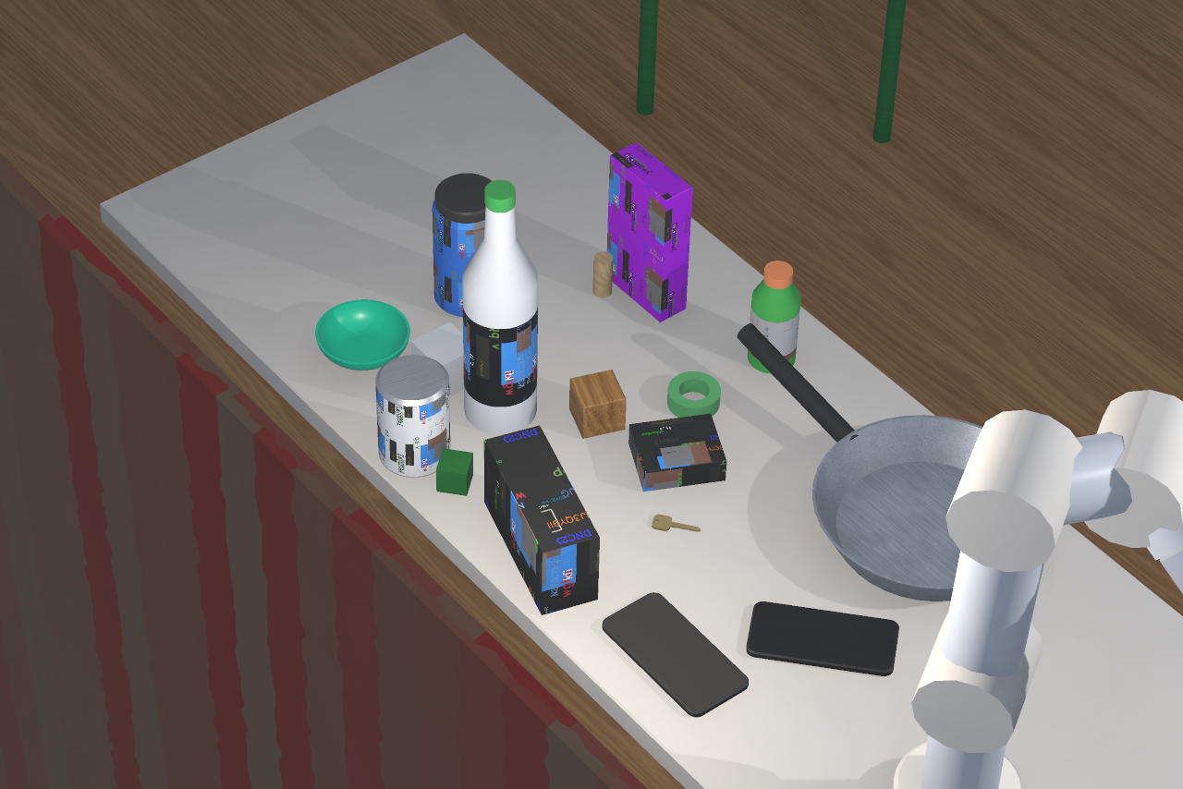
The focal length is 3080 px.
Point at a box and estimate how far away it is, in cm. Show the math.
Position in the image: (677, 452)
Edge pixels: (633, 458), (721, 446)
Span in the image = √((721 − 633)² + (458 − 446)²) = 89 px
Real span ≈ 9.2 cm
Distance from the camera = focal length × real span / span in the image = 3080 × 9.2 / 89 = 318.4 cm
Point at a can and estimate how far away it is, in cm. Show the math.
Position in the image: (412, 415)
Edge pixels: (411, 355), (416, 476)
Span in the image = √((416 − 411)² + (476 − 355)²) = 121 px
Real span ≈ 12.6 cm
Distance from the camera = focal length × real span / span in the image = 3080 × 12.6 / 121 = 320.7 cm
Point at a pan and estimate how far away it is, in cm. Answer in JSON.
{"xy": [884, 487], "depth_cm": 314.1}
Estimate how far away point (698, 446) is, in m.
3.141
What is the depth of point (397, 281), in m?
3.355
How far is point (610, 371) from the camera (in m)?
3.194
